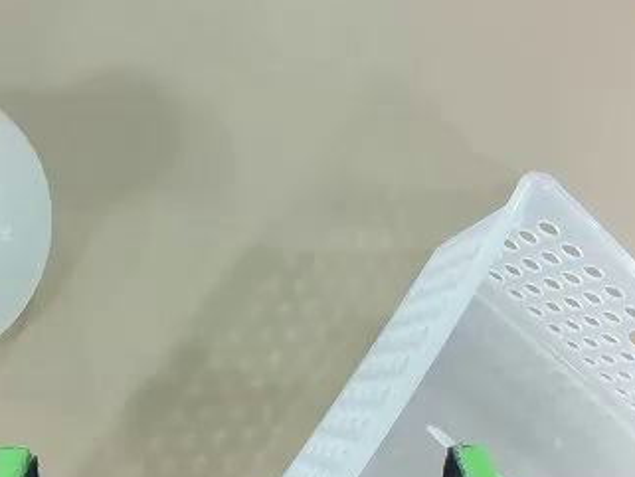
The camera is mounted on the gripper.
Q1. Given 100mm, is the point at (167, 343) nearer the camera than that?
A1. no

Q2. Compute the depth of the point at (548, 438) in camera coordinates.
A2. Estimated at 300mm.

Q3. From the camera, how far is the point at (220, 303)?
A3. 265mm from the camera.

